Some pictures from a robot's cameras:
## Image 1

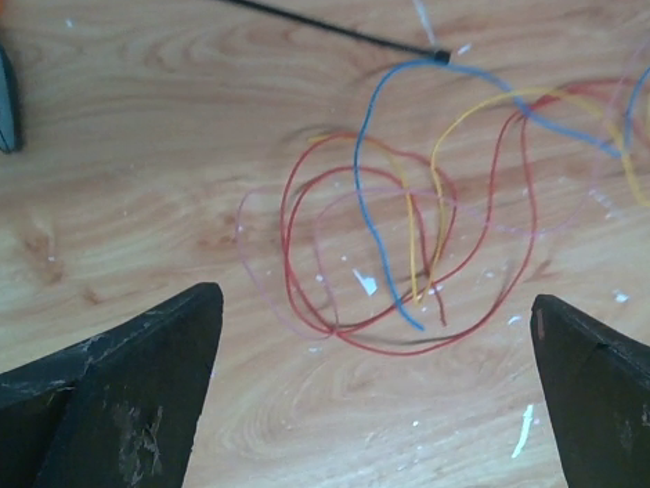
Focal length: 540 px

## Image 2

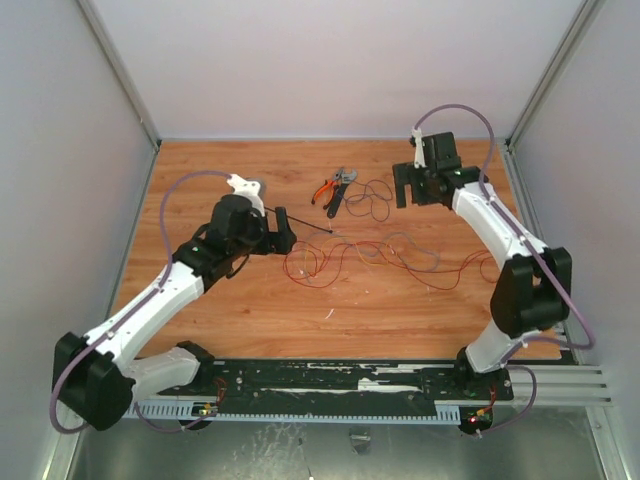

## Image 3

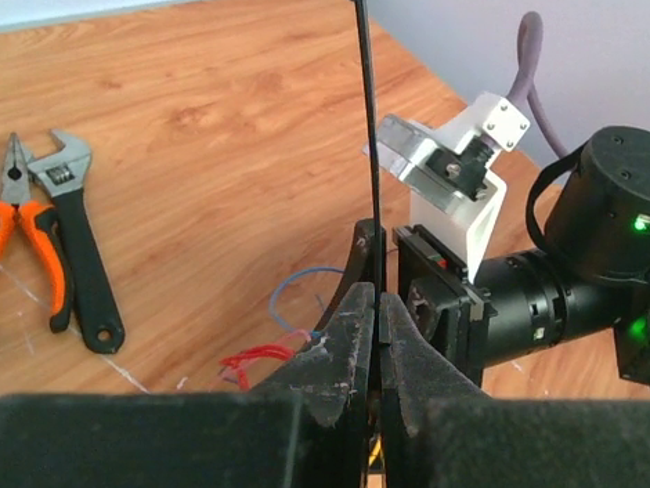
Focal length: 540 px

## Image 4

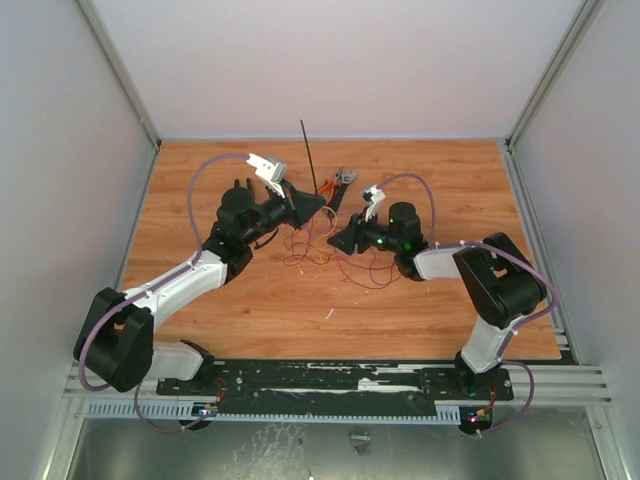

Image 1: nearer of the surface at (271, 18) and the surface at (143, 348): surface at (143, 348)
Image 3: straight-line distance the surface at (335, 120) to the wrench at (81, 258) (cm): 31
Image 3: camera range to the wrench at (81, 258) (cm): 39
